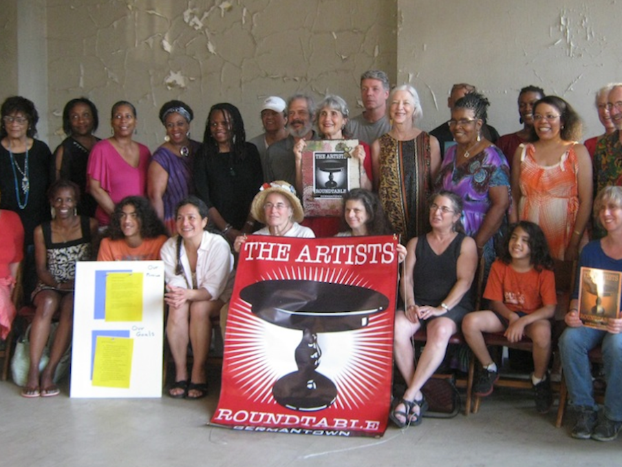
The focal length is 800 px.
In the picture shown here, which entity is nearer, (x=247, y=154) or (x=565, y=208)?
(x=565, y=208)

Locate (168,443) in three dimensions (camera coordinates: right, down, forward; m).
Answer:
(-0.64, 0.95, 3.66)

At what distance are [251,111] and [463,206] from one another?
2.89 meters

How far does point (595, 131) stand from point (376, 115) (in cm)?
156

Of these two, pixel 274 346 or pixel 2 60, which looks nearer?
pixel 274 346

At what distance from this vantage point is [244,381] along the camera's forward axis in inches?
156

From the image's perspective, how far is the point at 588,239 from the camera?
418 centimetres

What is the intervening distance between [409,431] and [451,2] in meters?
3.18

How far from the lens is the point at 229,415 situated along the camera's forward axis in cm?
388

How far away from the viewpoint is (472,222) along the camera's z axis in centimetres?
425

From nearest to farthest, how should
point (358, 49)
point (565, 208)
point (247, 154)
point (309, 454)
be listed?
point (309, 454) → point (565, 208) → point (247, 154) → point (358, 49)

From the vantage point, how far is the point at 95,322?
171 inches

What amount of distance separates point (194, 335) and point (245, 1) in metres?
3.32

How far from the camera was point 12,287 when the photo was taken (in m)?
4.81

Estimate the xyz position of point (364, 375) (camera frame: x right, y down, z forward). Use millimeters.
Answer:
(255, 676, 3818)

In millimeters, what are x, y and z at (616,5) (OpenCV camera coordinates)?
(1996, -1493, 5151)

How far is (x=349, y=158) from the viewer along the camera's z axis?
14.6 feet

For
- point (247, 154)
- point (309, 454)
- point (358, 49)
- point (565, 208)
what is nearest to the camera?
point (309, 454)

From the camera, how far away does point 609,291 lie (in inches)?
139

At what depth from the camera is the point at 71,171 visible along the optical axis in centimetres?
514

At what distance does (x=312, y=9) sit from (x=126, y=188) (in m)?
2.34

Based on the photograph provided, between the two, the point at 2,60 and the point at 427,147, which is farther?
the point at 2,60

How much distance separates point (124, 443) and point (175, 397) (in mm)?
665
